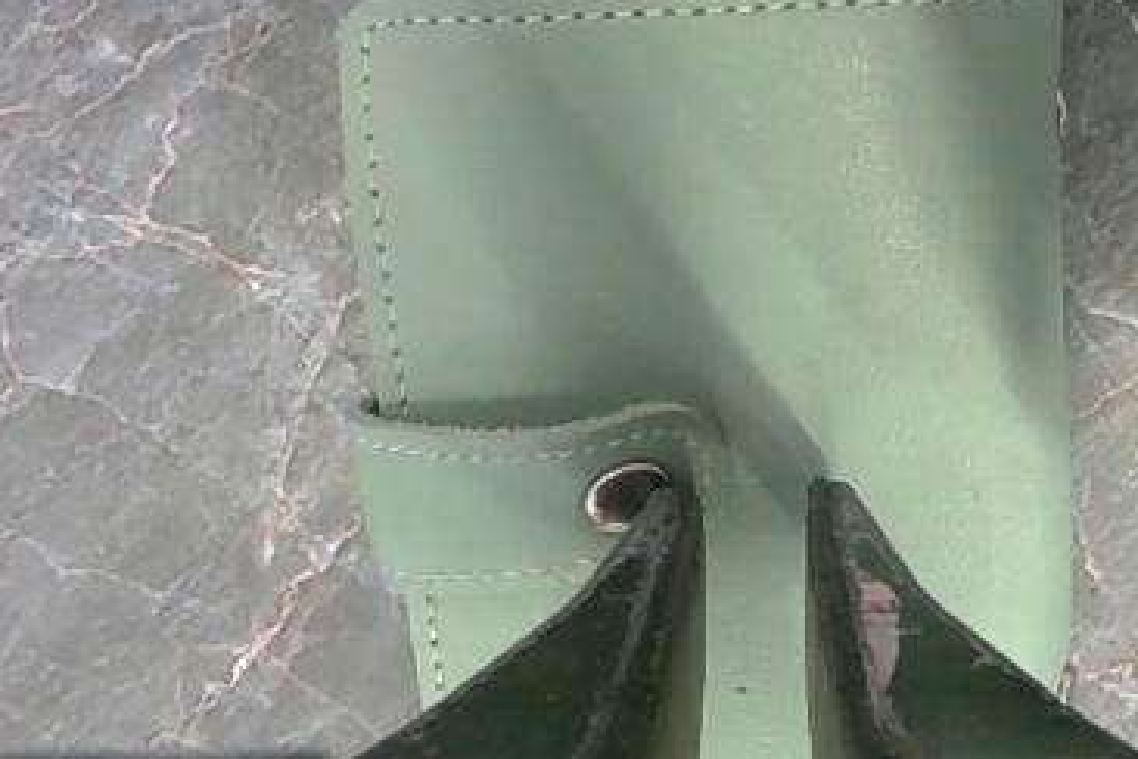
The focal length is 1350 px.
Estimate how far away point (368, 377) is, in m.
0.160
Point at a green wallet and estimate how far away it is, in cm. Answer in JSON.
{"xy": [704, 185], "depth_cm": 14.3}
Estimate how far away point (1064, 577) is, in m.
0.163
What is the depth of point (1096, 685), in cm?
18.0
